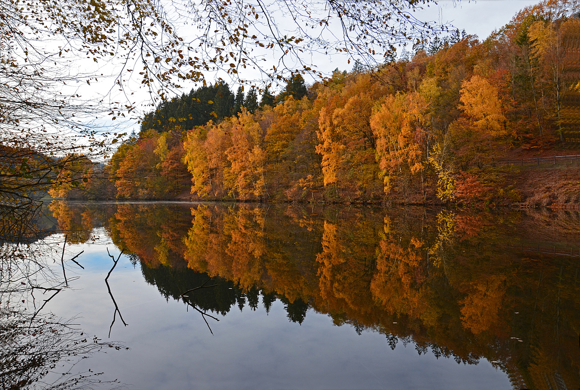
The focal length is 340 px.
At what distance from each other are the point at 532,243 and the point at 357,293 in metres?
7.07

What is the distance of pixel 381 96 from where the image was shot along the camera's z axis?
3256 cm

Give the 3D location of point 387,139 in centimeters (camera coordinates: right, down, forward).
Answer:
(808, -458, 2769)

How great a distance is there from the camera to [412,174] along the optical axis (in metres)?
26.9

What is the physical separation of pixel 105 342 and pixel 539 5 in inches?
2127

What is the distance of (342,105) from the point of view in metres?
33.4

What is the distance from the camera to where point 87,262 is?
8.76 m

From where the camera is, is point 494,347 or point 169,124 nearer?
point 494,347

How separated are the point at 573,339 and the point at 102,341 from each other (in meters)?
5.71

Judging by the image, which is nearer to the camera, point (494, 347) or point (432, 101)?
point (494, 347)

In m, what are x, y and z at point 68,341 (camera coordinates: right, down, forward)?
(-2.77, 1.83, 4.20)

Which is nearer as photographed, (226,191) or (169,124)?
(169,124)

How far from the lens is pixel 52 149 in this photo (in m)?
5.41

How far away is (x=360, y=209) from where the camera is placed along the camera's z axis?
963 inches

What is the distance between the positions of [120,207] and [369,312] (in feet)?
104

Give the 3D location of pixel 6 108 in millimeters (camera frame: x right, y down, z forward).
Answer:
(-4577, -1389, 5406)

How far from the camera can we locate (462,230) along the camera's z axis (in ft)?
42.1

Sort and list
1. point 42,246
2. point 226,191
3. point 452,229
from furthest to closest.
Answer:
point 226,191 > point 452,229 > point 42,246

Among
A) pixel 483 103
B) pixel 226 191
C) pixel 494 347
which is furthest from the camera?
pixel 226 191

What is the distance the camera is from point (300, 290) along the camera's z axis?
248 inches

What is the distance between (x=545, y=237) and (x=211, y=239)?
10986 millimetres

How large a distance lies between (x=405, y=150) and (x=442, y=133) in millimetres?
2843

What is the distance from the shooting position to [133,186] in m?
51.3
